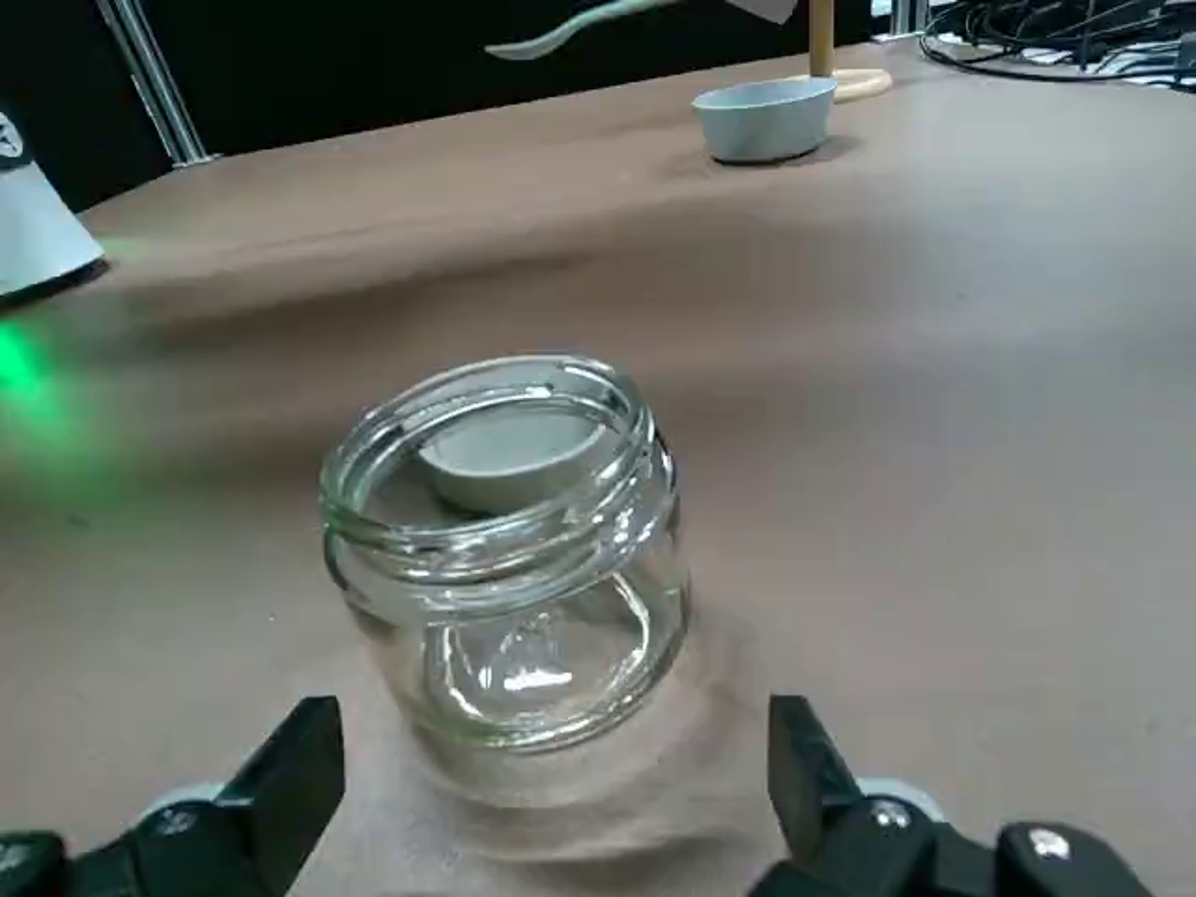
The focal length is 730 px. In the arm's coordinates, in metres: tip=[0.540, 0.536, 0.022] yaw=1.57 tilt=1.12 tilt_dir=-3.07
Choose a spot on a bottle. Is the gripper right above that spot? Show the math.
Bottle: pixel (503, 552)
Spot straight below the gripper: (580, 772)
Offset right in the picture ≈ -0.006 m
Offset up in the picture ≈ 0.011 m
Picture right, in the arm's axes = (cos(yaw), sin(yaw)) = (cos(1.57), sin(1.57)) = (0.001, 1.000)
Picture up, in the arm's axes = (-sin(yaw), cos(yaw)) = (-1.000, 0.001)
Move = offset right * picture right + offset up * picture up = -0.006 * (0.001, 1.000) + 0.011 * (-1.000, 0.001) = (-0.011, -0.006) m
New position = tip + move = (0.540, 0.536) + (-0.011, -0.006) = (0.529, 0.530) m
Length of the move = sqrt((-0.011)^2 + (-0.006)^2) = 0.013 m
Lined up (within 0.02 m)? 0.013 < 0.02, so yes
